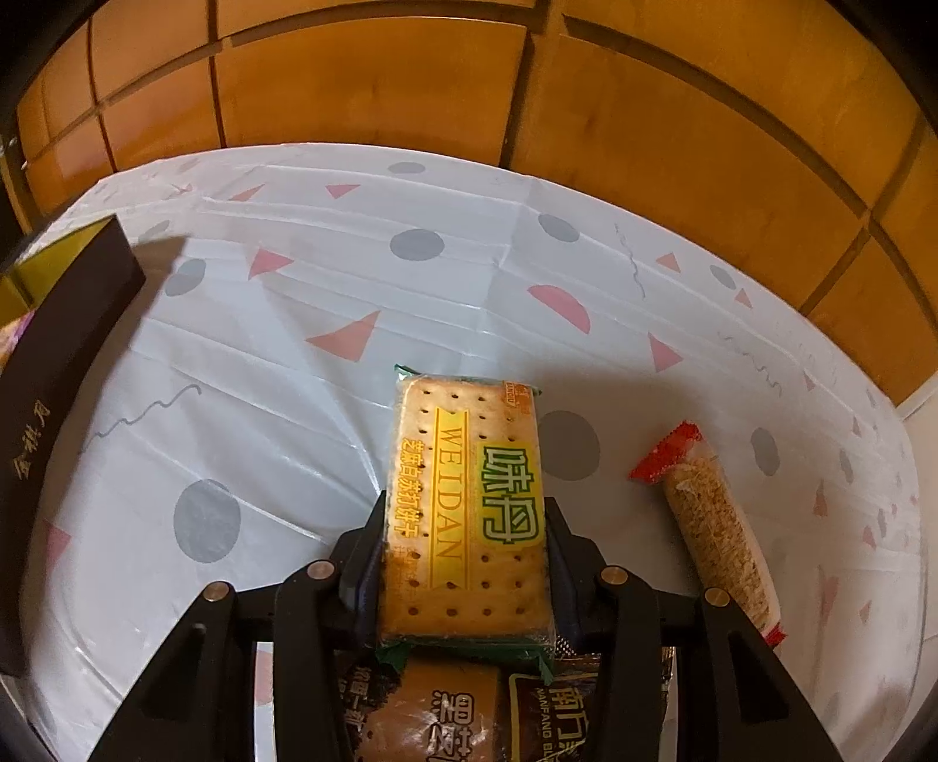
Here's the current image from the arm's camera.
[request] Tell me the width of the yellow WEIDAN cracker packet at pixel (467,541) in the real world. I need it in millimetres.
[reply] My estimate is 45 millimetres.
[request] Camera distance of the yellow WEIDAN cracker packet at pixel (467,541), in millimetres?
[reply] That's 93 millimetres.
